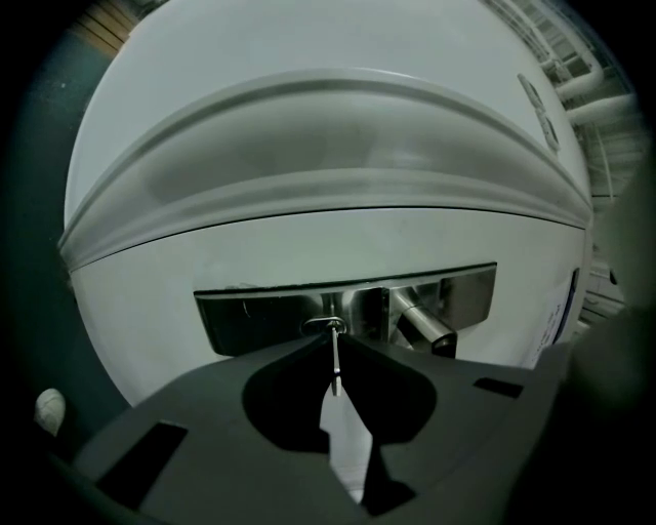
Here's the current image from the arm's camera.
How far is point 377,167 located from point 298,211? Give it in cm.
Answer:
7.0 cm
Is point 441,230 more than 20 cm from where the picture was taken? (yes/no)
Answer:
no
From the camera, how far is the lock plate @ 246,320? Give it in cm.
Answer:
12.4 cm
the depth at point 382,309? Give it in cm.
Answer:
12.3 cm
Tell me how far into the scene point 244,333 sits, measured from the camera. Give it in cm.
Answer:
12.7 cm
